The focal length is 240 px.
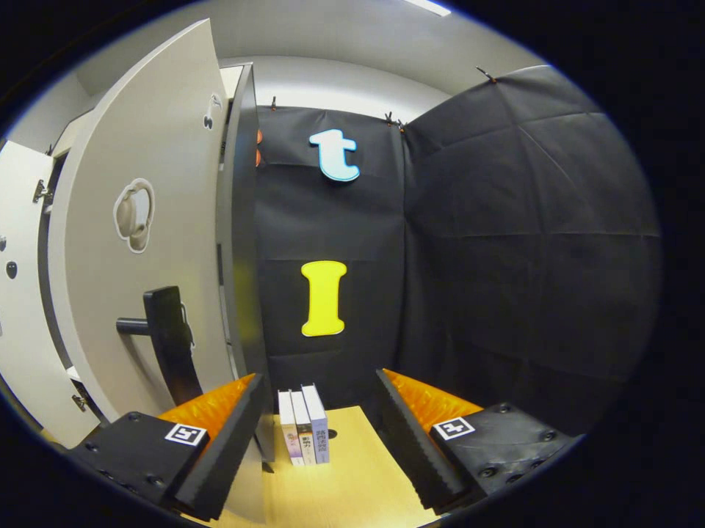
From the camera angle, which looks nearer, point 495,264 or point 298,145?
point 495,264

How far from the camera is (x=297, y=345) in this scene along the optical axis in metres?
0.77

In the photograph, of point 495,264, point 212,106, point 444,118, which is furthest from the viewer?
point 444,118

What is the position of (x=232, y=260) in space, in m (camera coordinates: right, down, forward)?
(-0.157, -0.006, 0.279)

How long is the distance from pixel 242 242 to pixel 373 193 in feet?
2.21

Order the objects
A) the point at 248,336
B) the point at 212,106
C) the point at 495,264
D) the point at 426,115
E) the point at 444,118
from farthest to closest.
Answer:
the point at 426,115 → the point at 444,118 → the point at 495,264 → the point at 248,336 → the point at 212,106

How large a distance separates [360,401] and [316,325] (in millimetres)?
511

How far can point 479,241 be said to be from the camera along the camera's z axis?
0.63 m

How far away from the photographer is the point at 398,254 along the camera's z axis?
95.4cm

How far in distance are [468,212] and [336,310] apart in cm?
59.6

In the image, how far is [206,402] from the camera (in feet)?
0.27

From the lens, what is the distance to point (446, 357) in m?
0.72

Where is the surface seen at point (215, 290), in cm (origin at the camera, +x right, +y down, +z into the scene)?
(-17.4, 3.9, 26.1)

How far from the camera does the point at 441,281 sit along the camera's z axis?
77.5 centimetres

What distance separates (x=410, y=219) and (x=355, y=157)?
0.37 meters

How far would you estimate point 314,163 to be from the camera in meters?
0.80

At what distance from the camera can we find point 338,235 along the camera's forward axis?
2.746 feet

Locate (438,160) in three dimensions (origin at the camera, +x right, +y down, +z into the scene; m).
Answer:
(0.342, -0.439, 0.769)

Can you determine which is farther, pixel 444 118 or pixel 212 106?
pixel 444 118

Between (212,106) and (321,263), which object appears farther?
(321,263)

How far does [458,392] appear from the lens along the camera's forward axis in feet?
2.08

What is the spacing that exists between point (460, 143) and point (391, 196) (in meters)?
0.40

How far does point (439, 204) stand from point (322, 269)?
49.9 centimetres
